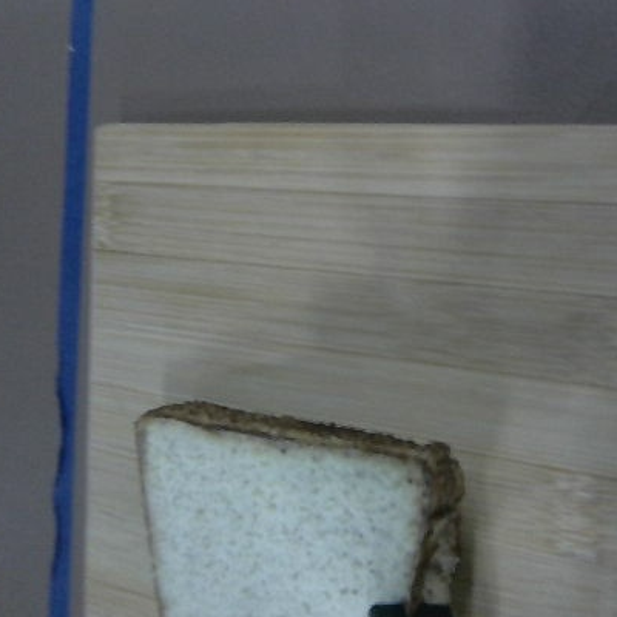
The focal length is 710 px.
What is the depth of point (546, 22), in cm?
19.5
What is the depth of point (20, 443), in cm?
27.1
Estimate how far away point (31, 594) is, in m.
0.271
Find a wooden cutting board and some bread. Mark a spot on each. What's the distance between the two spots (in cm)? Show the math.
Wooden cutting board: at (602, 309), depth ~ 17.8 cm
Bread: at (290, 522), depth ~ 16.1 cm
Difference across the image ~ 8.9 cm
Depth difference = 17.8 - 16.1 = 1.7 cm
Straight-line distance = sqrt(difference across the image**2 + depth difference**2) = sqrt(8.9**2 + 1.7**2) = 9.1 cm
